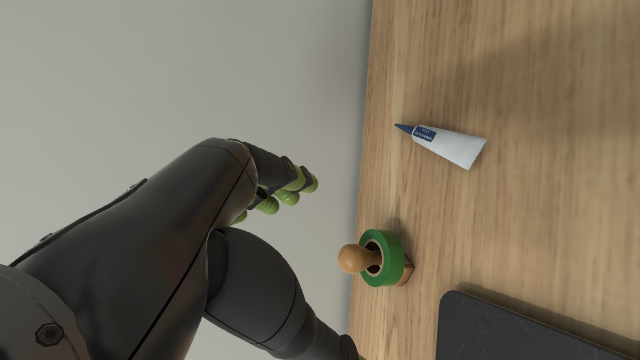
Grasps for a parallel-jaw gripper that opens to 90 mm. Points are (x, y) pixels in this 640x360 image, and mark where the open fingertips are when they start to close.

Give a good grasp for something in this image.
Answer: [[426, 157], [443, 116]]

